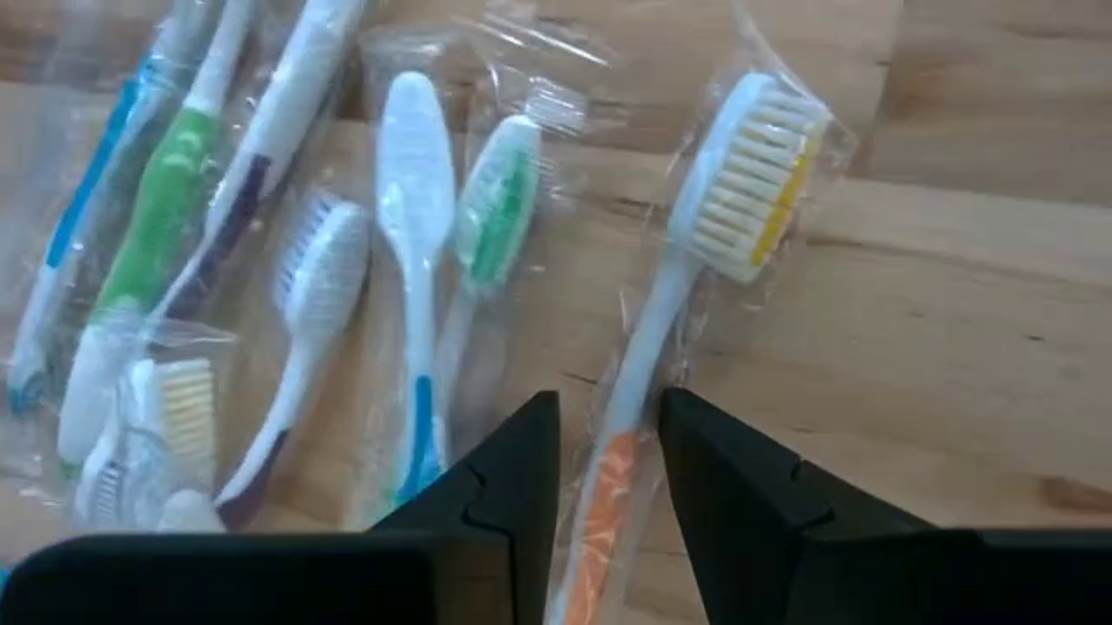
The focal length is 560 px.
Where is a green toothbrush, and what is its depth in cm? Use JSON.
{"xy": [167, 198], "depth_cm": 12.7}
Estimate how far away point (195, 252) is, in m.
0.129
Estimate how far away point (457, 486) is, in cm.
6.7
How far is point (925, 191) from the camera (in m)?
0.084
